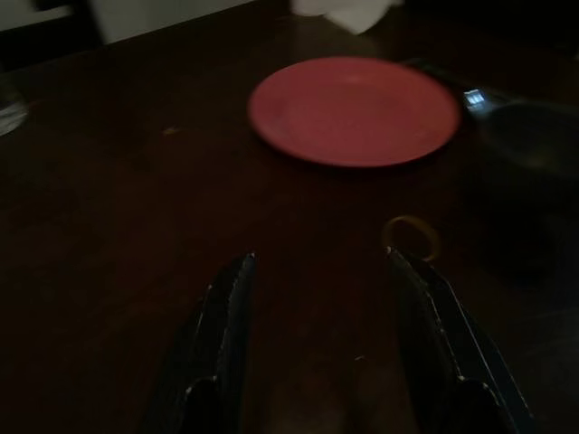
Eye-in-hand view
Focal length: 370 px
| estimated depth of the pink plate at (355, 108) | 39.2 cm. |
| range the pink plate at (355, 108) to the surface at (163, 299) | 27.1 cm. |
| straight-line distance the surface at (275, 198) to the surface at (433, 104) | 21.3 cm. |
